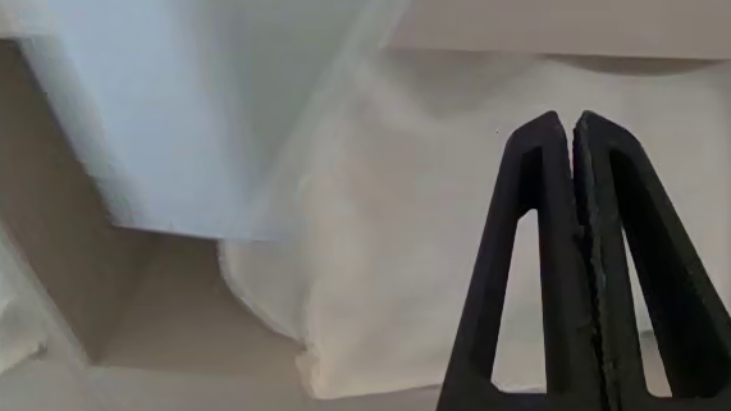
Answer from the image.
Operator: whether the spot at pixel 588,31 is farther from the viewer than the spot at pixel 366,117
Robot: no
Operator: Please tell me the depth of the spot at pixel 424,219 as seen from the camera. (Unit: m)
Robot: 0.713 m
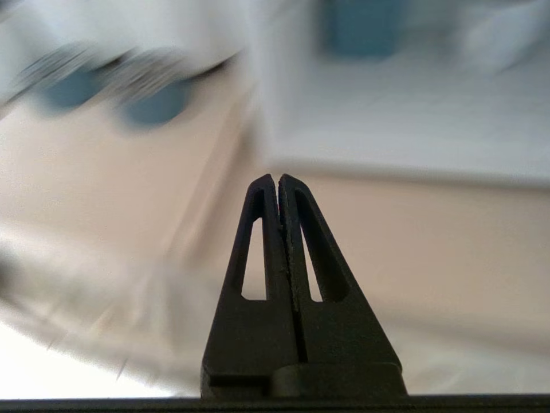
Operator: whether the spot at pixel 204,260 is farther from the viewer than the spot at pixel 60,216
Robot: no
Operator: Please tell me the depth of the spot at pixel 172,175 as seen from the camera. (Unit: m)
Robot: 0.470 m
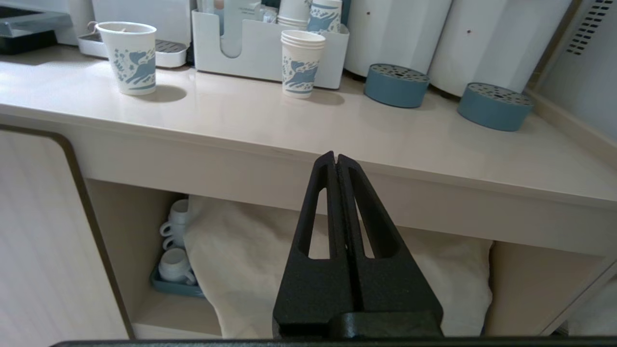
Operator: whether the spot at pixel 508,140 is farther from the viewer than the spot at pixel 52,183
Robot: yes
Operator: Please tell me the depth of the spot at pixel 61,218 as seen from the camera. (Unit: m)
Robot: 0.486 m
